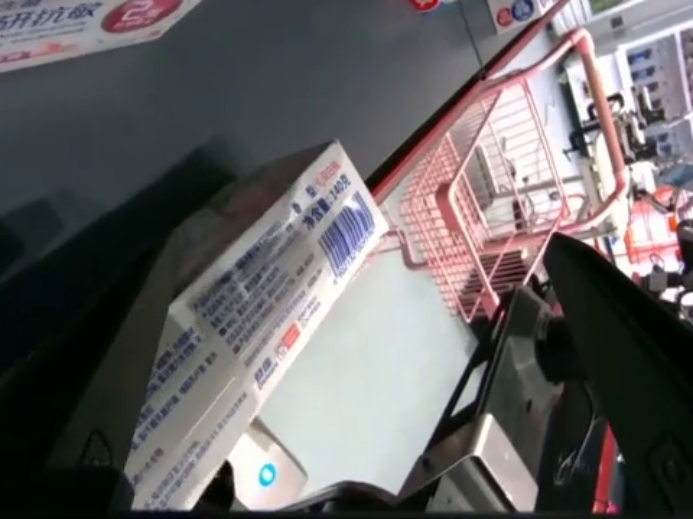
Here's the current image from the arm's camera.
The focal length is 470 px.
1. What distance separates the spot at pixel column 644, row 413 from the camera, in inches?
3.5 in
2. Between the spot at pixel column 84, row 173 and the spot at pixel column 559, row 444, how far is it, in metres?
0.661 m
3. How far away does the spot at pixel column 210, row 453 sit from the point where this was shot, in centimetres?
11.4 cm
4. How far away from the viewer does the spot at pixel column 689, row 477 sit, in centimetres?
7.7 cm
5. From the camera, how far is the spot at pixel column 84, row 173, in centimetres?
15.5 cm
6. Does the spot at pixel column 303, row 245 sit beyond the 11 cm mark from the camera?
yes
